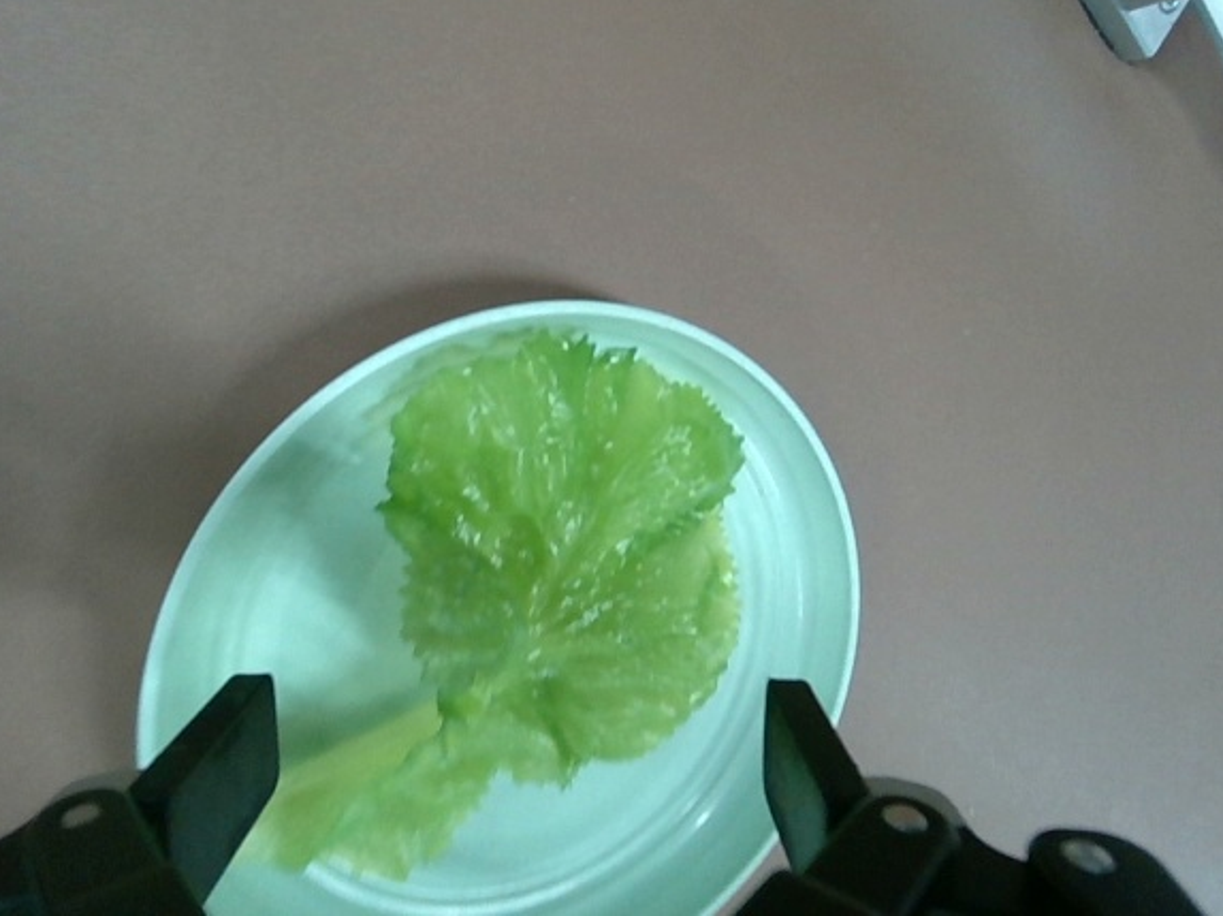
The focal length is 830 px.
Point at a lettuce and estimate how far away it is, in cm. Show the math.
Pixel: (558, 483)
Edge pixels: (464, 819), (626, 351)
Span in the image = sqrt((626 - 464)**2 + (819 - 351)**2) = 495 px
Real span ~ 13.5 cm
Distance from the camera = focal length * real span / span in the image = 830 * 13.5 / 495 = 22.6 cm
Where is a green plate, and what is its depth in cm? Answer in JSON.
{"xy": [282, 590], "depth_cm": 19.9}
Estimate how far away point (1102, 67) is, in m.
0.298
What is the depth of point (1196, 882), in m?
0.412
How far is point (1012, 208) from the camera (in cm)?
29.0
